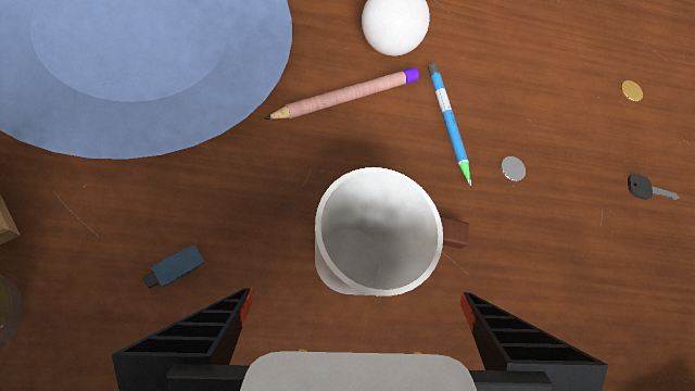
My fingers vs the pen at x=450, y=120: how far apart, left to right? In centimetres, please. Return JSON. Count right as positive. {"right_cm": 8.0}
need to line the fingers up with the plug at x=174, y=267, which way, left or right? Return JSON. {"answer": "left"}
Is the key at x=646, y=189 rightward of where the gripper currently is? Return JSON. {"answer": true}
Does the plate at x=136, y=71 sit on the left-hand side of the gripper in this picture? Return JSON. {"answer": true}
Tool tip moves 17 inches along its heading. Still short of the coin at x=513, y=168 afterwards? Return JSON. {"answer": false}
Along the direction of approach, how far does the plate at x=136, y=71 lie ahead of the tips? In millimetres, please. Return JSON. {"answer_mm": 156}
